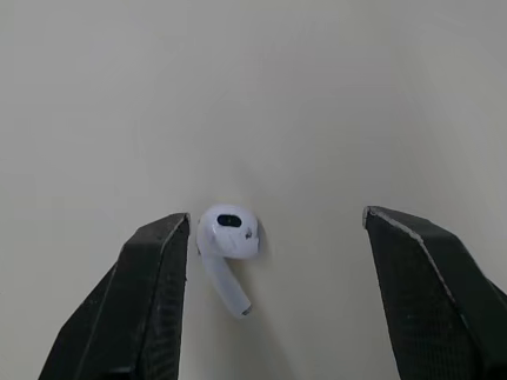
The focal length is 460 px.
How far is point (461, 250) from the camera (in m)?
0.073
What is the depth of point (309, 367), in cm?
11.9
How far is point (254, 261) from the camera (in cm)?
12.1
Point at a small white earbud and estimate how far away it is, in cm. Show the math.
Position in the image: (225, 238)
Edges: (219, 294), (234, 205)
Size in pixels = √((234 − 219)² + (294 − 205)²) = 90 px
Actual size ≈ 2.3 cm
Depth = focal length × actual size ÷ size in pixels = 460 × 2.3 ÷ 90 = 11.8 cm
